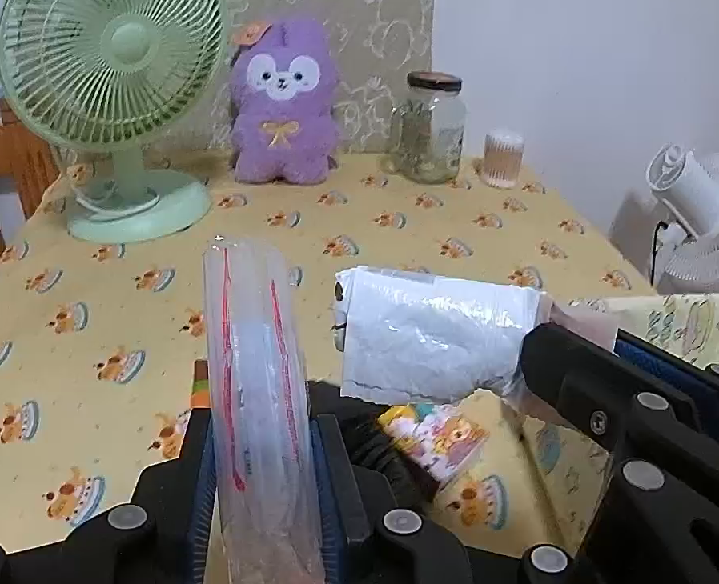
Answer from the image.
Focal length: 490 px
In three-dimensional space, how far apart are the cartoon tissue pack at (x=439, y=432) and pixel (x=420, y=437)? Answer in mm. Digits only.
11
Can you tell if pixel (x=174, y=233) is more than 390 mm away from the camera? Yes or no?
Yes.
